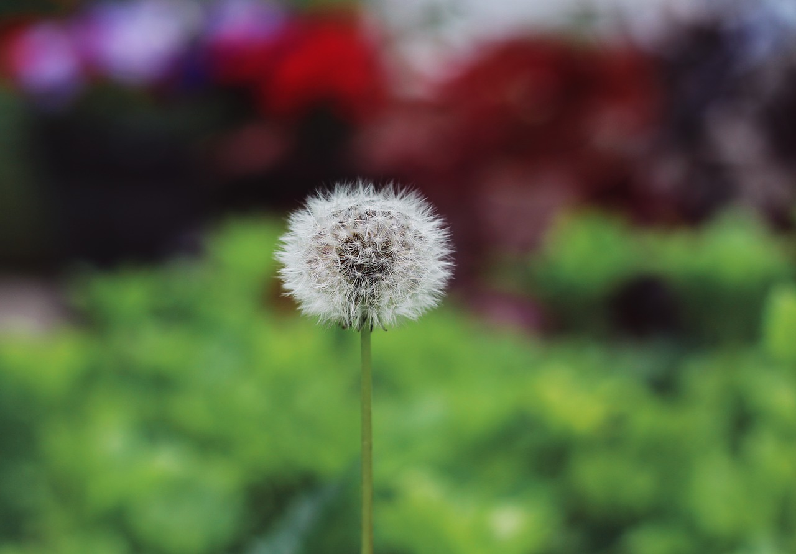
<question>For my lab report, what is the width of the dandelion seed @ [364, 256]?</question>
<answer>1.8 inches</answer>
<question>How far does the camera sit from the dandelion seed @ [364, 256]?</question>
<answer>13.0 inches</answer>
